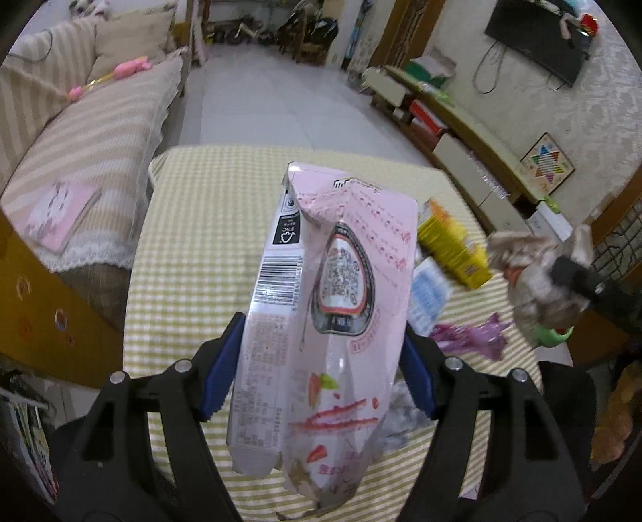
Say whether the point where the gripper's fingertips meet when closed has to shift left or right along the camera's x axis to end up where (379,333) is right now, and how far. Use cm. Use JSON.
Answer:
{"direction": "right", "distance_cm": 2.3}

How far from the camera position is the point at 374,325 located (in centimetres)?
8.9

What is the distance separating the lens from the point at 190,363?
0.233ft

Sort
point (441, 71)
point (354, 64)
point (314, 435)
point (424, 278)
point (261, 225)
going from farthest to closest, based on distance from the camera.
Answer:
point (354, 64), point (441, 71), point (261, 225), point (424, 278), point (314, 435)

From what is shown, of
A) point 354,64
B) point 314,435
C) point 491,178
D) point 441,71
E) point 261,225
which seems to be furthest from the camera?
point 354,64

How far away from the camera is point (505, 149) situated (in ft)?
3.708

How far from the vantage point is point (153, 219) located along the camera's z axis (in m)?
0.243

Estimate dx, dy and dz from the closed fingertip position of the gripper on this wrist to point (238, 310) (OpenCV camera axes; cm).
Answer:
(-7.5, 2.0, 8.5)

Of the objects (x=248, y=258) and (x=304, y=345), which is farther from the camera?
(x=248, y=258)

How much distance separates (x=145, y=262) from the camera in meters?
0.212

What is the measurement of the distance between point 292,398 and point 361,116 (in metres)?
1.929

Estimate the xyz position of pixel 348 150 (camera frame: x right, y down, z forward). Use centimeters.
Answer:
(16.1, -56.7, 129.6)

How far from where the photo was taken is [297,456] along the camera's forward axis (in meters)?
0.072

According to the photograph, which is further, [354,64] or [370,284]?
[354,64]

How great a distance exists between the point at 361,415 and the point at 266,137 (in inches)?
52.51

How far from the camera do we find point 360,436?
75mm

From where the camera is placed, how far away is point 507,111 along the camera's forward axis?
109.5 centimetres

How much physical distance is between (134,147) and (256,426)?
1.970 feet

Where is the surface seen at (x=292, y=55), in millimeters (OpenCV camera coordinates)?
(-358, -2572, 2468)

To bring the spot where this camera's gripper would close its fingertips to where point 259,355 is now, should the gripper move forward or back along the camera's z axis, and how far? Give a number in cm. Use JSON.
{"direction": "back", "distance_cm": 3.7}

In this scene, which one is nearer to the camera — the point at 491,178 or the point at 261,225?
the point at 261,225

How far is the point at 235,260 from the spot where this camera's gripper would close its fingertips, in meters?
0.145

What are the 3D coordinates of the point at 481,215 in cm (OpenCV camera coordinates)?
(92.1, -20.9, 118.1)

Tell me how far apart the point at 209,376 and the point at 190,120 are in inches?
60.85

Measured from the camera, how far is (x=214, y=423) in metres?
0.152

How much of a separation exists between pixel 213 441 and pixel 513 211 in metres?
1.424

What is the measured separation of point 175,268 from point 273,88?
1980mm
